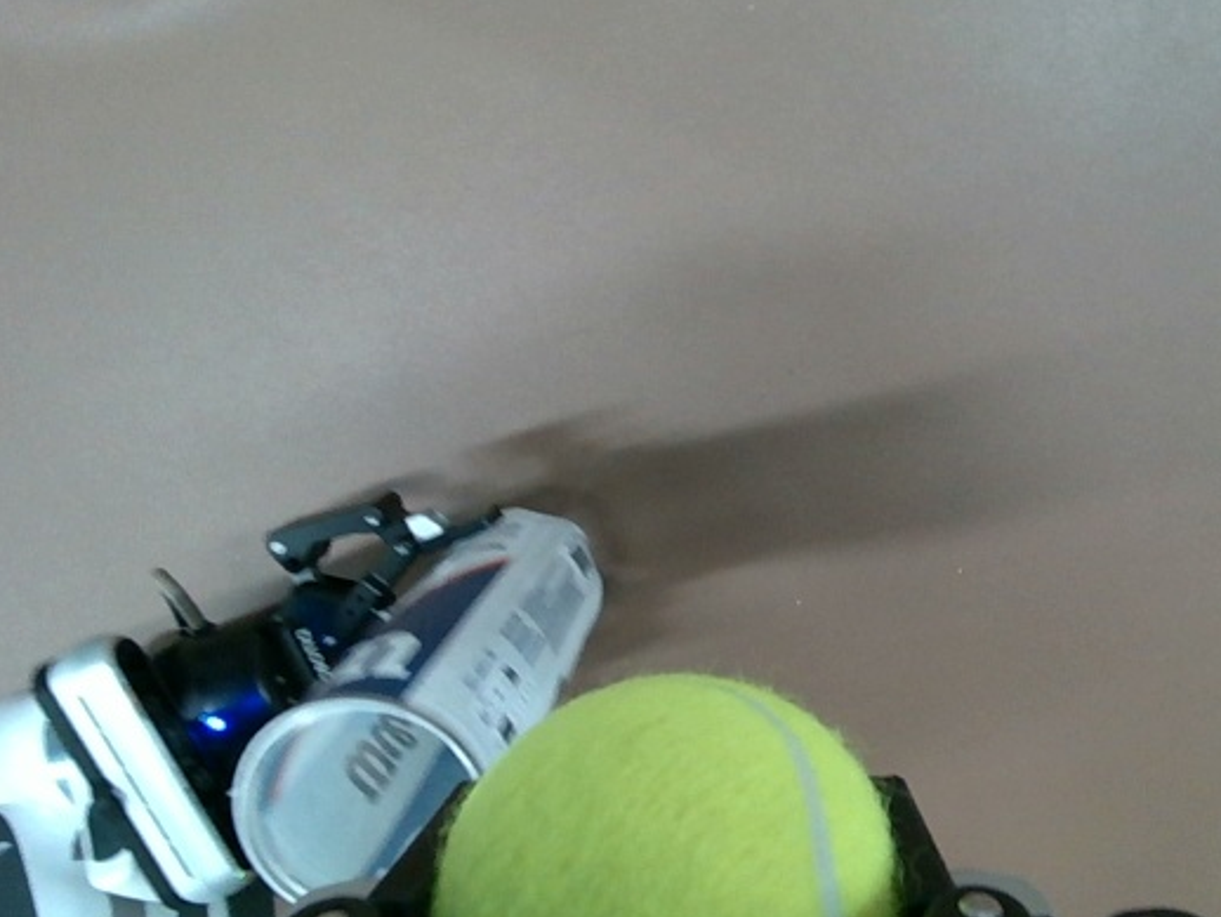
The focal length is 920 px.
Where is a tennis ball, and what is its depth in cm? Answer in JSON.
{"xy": [670, 866], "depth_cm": 11.0}
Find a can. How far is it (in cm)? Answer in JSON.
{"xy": [340, 781], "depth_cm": 29.5}
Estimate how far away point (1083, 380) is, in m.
0.435
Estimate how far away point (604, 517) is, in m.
0.508
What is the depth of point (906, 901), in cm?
12.0
